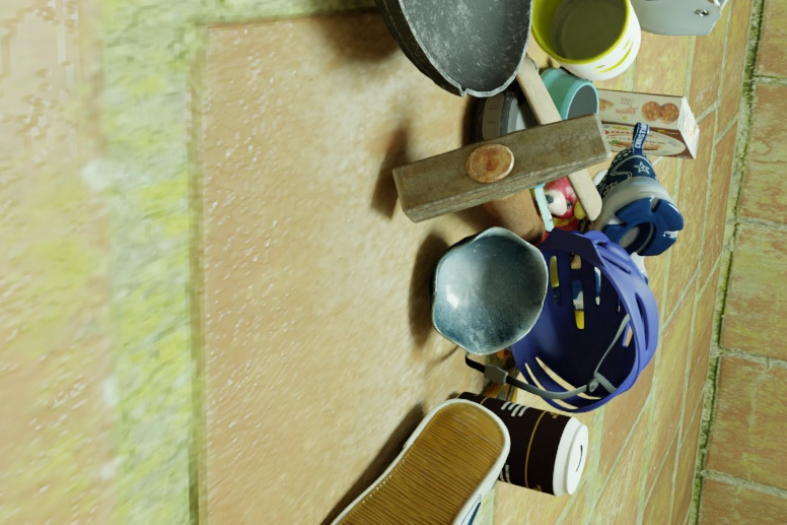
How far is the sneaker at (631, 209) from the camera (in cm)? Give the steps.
Edge pixels: (636, 123), (642, 276)
True size parallel to the image plane ~ 17.9 cm
Apparent size = sqrt((642 - 636)**2 + (276 - 123)**2) = 153 px
Focal length ~ 930 px
Depth = focal length * true size / apparent size = 930 * 17.9 / 153 = 108.8 cm
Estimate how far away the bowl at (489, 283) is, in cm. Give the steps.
Edge pixels: (490, 227), (490, 354)
True size parallel to the image plane ~ 10.9 cm
Apparent size = 354 - 227 = 127 px
Depth = focal length * true size / apparent size = 930 * 10.9 / 127 = 79.8 cm
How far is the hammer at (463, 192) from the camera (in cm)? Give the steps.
Edge pixels: (398, 199), (605, 138)
True size parallel to the image plane ~ 19.0 cm
Apparent size = sqrt((605 - 398)**2 + (199 - 138)**2) = 216 px
Depth = focal length * true size / apparent size = 930 * 19.0 / 216 = 81.8 cm
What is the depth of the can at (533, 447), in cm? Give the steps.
Edge pixels: (457, 397), (587, 430)
True size parallel to the image plane ~ 12.5 cm
Apparent size = sqrt((587 - 457)**2 + (430 - 397)**2) = 134 px
Depth = focal length * true size / apparent size = 930 * 12.5 / 134 = 86.8 cm
